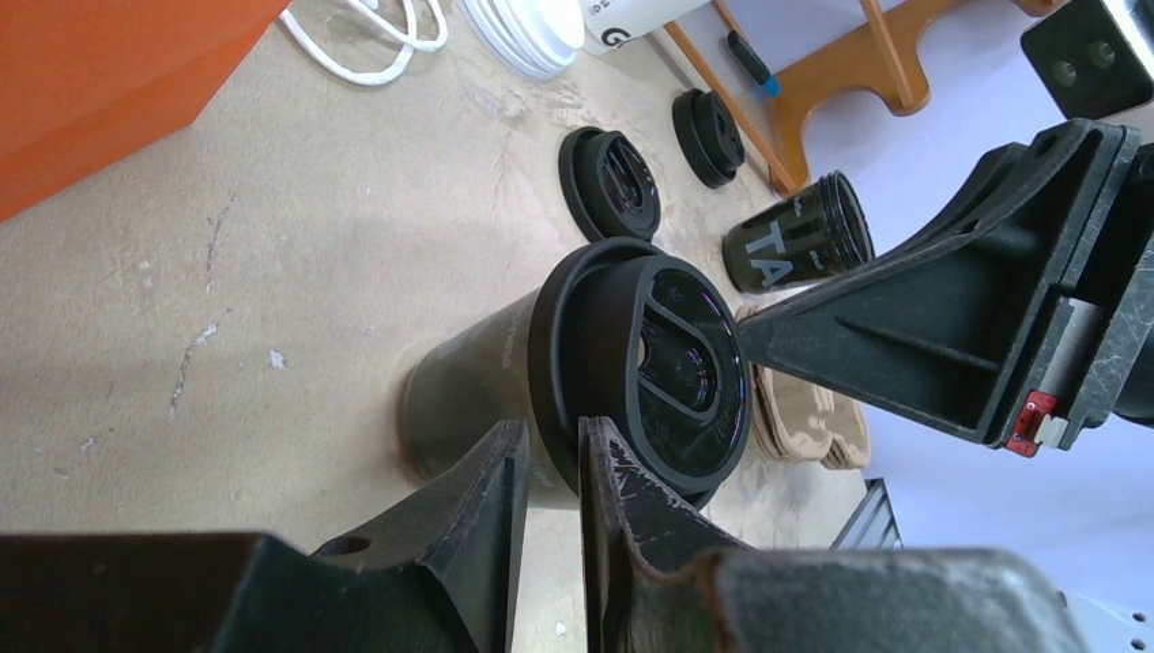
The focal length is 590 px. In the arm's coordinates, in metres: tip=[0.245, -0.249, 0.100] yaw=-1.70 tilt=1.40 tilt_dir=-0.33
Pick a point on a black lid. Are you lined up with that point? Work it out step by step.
Black lid: pixel (607, 177)
Where the gripper would land if it went straight down: (555, 430)
Offset right in the picture: about 0.110 m
Offset up in the picture: about 0.197 m
Picture right, in the arm's axes = (cos(yaw), sin(yaw)) = (cos(-1.70), sin(-1.70)) = (-0.129, -0.992)
Picture up, in the arm's axes = (-sin(yaw), cos(yaw)) = (0.992, -0.129)
Move = offset right * picture right + offset up * picture up = 0.110 * (-0.129, -0.992) + 0.197 * (0.992, -0.129) = (0.181, -0.135) m
Target = tip + move = (0.245, -0.249) + (0.181, -0.135) = (0.426, -0.384) m
Length of the move = sqrt(0.181^2 + (-0.135)^2) = 0.226 m
Lined up (within 0.02 m)? 0.226 >= 0.02, so no
